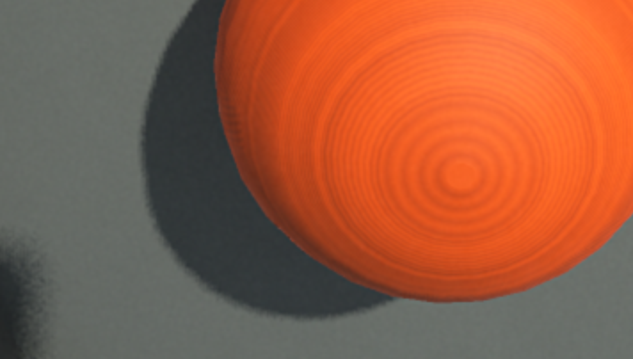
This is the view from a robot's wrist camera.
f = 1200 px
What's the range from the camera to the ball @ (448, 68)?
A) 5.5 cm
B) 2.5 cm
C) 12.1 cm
C
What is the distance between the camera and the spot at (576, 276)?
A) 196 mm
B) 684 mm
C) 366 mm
A
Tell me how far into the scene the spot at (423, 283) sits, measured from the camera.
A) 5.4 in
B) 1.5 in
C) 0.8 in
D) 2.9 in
A
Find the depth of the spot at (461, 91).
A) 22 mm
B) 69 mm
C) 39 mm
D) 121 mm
D
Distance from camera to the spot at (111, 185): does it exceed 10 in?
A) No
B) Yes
A
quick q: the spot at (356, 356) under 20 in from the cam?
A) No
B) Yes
B
